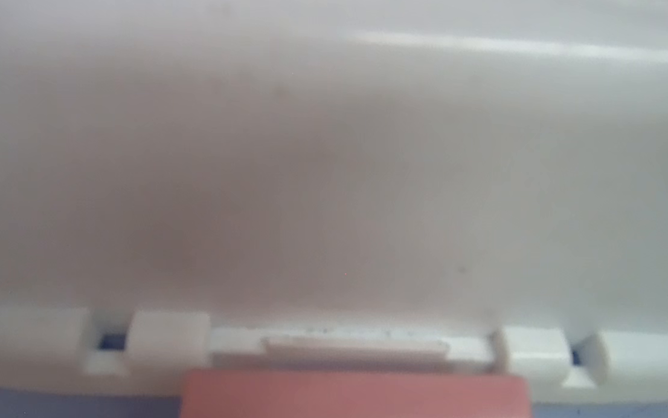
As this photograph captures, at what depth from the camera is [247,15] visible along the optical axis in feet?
0.14

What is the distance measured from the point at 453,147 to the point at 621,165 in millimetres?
20

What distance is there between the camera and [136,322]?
2.37 inches

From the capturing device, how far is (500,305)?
0.06m

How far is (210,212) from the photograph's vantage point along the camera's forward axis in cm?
5.0

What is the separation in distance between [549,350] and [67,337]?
7.4cm

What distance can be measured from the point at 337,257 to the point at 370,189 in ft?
0.04

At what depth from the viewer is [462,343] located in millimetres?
64

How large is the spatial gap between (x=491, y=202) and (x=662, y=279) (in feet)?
0.10

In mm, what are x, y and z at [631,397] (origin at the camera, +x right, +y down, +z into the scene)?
(51, 30, 67)

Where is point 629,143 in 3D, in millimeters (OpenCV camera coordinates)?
(33, -7, 46)

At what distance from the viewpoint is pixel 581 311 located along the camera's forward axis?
0.203 feet

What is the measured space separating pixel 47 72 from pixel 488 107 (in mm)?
46

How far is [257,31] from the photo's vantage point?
4.2 cm

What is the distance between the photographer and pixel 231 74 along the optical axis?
0.140ft

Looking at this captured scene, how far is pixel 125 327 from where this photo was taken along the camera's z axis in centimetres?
6.3

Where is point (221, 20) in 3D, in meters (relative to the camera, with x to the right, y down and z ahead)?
(-0.011, -0.017, 0.042)

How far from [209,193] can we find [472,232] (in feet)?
0.11
